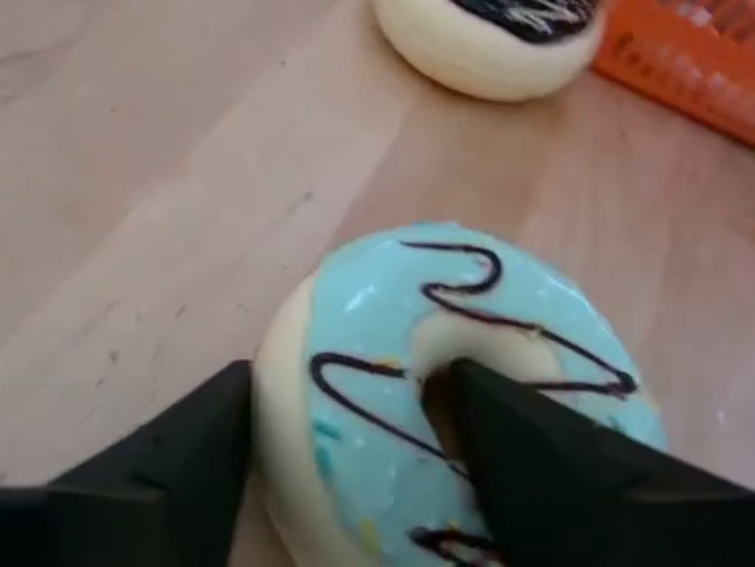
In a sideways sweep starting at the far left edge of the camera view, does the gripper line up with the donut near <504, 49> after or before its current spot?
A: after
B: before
A
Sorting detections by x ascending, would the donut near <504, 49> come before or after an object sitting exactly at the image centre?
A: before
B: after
B
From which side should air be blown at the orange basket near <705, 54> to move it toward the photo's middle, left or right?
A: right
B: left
A
